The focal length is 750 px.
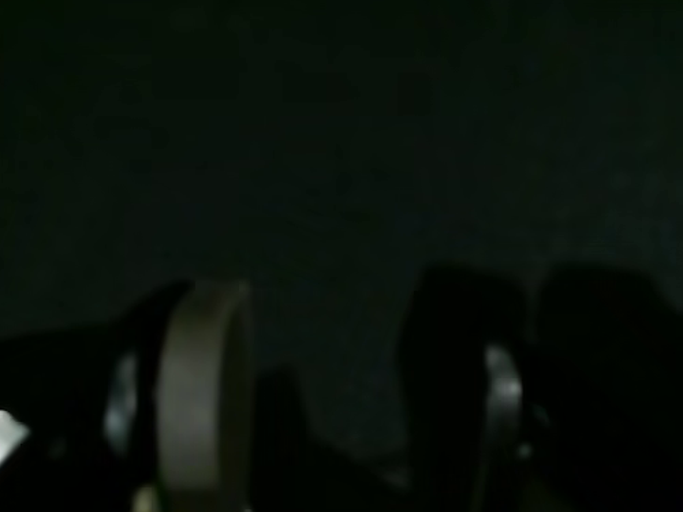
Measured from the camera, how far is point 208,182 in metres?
0.220

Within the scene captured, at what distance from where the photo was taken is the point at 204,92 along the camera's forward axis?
0.757ft

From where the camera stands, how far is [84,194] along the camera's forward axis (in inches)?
9.27

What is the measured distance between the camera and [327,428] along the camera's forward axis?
0.183 m

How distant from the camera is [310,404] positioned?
0.187 meters

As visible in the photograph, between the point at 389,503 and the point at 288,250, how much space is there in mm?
72

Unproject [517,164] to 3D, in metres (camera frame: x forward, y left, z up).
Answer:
(0.188, -0.043, 0.022)

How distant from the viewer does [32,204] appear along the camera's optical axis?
24.3 cm

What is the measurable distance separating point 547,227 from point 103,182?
13.4cm

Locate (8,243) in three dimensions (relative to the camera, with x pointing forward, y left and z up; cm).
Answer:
(24.1, 10.7, 0.4)

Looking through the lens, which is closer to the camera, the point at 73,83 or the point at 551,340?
the point at 551,340

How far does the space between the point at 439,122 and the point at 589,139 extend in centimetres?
3.8

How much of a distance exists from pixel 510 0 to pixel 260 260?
3.69 inches

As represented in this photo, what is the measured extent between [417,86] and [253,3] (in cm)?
6.2

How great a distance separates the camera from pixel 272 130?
217mm

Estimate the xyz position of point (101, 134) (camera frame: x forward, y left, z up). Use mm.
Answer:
(240, 75, 37)

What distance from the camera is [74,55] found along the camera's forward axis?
10.03 inches

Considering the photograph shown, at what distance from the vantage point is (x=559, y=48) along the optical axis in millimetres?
194

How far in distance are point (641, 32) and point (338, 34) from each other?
80 mm
